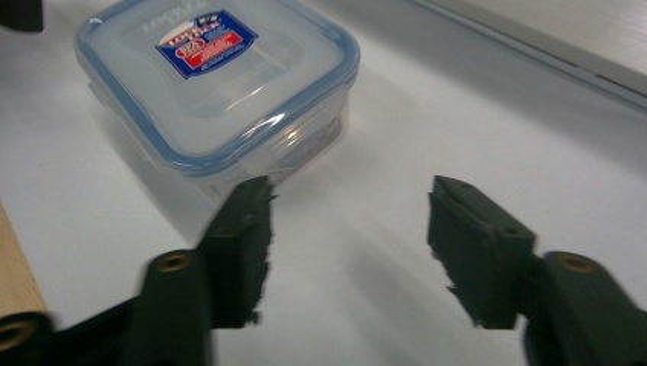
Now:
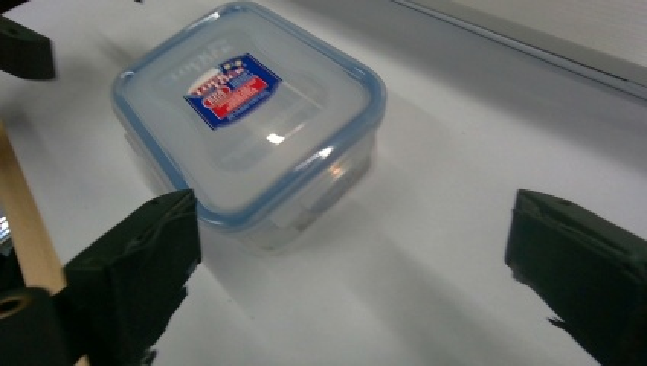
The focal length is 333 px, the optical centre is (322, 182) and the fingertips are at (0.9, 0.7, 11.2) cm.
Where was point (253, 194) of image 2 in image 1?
[224, 139]
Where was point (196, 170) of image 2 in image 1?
[165, 115]
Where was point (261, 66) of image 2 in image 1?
[237, 22]
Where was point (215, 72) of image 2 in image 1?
[190, 25]
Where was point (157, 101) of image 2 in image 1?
[127, 49]
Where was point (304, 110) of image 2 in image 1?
[279, 64]
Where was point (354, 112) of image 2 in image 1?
[328, 68]
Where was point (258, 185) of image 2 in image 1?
[229, 131]
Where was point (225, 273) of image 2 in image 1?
[183, 223]
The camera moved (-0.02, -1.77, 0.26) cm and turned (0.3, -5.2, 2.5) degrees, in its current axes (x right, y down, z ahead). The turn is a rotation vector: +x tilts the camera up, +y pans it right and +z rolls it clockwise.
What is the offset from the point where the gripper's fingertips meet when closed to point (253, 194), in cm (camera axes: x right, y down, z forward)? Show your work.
Match in image 1: (224, 139)
Lens distortion: small
Corrected for the turn = (224, 139) rotated by (-0.3, 5.2, -2.5) degrees = (254, 145)
Shift in y = 145 - 194 = -49 px
Pixels from centre = 145 - 182 = -37 px
Depth = (focal length · move down - pixels from centre · move ahead) / shift = (333 · (-1.77) - (-37) · 0.26) / (-49) = (-589.41 - (-9.62)) / (-49) = -579.79 / (-49) = 11.8 cm
Right of the camera = (x - centre x) · depth / focal length = (253 - 322) · 11.8 / 333 = -2.4 cm
Down from the camera = (y - centre y) · depth / focal length = (194 - 182) · 11.8 / 333 = 0.4 cm
Offset = (right, down, depth) - fingertips = (-2.4, 0.4, 11.8) - (0.9, 0.7, 11.2) = (-3.3, -0.3, 0.6) cm
Between the fingers? maybe
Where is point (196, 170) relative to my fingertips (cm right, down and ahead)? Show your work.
Match in image 1: (165, 115)
Lens distortion: small
Corrected for the turn = (165, 115) rotated by (-0.3, 5.2, -2.5) degrees = (198, 125)
Shift in y = 125 - 170 = -45 px
Pixels from centre = 125 - 182 = -57 px
Depth = (focal length · move down - pixels from centre · move ahead) / shift = (333 · (-1.77) - (-57) · 0.26) / (-45) = (-589.41 - (-14.82)) / (-45) = -574.59 / (-45) = 12.8 cm
Right of the camera = (x - centre x) · depth / focal length = (196 - 322) · 12.8 / 333 = -4.8 cm
Down from the camera = (y - centre y) · depth / focal length = (170 - 182) · 12.8 / 333 = -0.5 cm
Offset = (right, down, depth) - fingertips = (-4.8, -0.5, 12.8) - (0.9, 0.7, 11.2) = (-5.7, -1.2, 1.6) cm
Between the fingers? no
